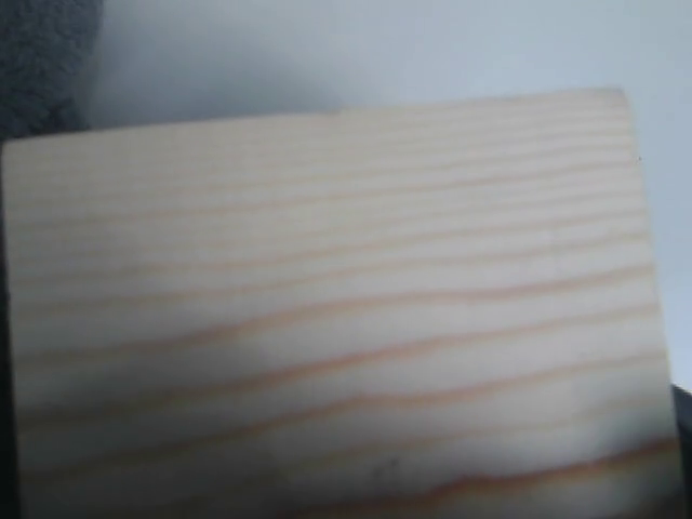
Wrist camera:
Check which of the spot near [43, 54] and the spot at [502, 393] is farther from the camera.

spot near [43, 54]

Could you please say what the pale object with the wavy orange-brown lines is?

A piece of wood

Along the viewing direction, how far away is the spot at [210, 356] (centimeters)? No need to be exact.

6

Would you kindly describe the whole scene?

A pale piece of wood with wavy orange-brown grain lines fills most of the view. Behind it is a plain, light bluish-white surface, with a fuzzy dark grey item in the top left corner. Dark shapes are partly visible at the left and right edges.

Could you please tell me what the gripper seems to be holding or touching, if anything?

Possibly the piece of wood

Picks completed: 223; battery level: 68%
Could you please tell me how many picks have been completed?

223 picks

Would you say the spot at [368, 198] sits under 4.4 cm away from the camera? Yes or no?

no

